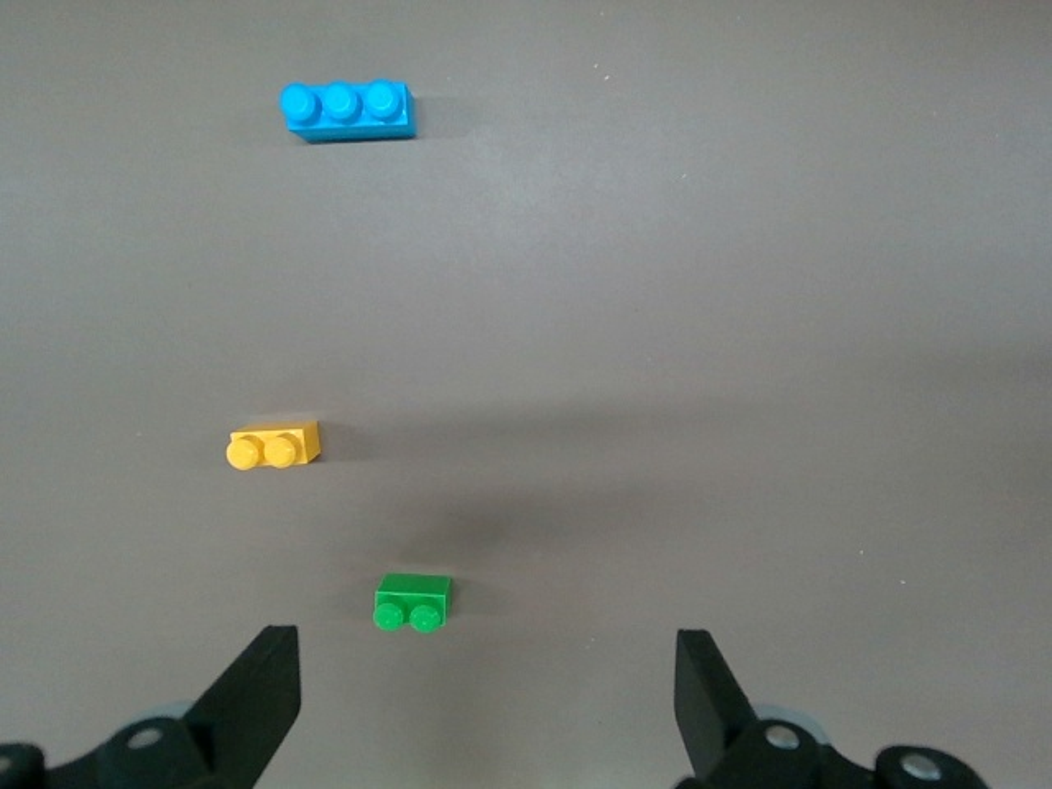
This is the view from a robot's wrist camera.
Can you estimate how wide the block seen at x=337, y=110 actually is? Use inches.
1.7 in
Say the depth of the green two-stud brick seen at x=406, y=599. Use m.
0.561 m
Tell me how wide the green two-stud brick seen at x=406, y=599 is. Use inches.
2.6 in
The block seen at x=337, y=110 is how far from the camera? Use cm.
48.0 cm
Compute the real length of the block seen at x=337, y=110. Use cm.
9.6 cm
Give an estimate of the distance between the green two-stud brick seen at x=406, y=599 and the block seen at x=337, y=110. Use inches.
15.9 in
